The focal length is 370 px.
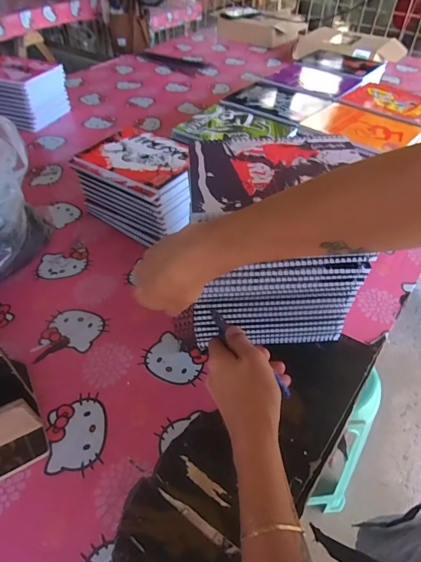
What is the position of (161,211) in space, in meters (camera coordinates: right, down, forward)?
(-0.081, -0.115, 0.616)

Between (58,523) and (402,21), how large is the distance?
1.91m

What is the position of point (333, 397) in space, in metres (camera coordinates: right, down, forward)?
(0.159, 0.150, 0.481)

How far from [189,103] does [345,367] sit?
918mm

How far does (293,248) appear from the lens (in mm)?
291

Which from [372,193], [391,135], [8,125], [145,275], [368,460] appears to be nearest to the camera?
[372,193]

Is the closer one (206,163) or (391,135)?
(206,163)

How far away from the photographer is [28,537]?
1.231 ft

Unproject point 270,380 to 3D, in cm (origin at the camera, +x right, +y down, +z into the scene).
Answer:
(5.5, 9.0, 33.8)

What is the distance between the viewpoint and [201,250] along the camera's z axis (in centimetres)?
31.0

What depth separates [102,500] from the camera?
39.9 cm

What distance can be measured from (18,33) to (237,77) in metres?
1.57

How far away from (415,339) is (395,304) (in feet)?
4.20

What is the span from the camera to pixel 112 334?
0.55 meters

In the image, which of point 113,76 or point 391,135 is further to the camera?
point 113,76

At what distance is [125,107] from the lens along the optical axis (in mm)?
1120

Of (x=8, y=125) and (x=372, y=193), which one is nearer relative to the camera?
(x=372, y=193)

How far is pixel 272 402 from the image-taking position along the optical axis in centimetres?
32.7

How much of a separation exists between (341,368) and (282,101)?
2.032ft

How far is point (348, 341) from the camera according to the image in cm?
53.3

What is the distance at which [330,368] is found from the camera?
51.0 cm

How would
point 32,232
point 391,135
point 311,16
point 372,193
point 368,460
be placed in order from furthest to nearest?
point 311,16 > point 368,460 > point 391,135 > point 32,232 > point 372,193

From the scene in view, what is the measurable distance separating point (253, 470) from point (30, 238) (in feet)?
1.71
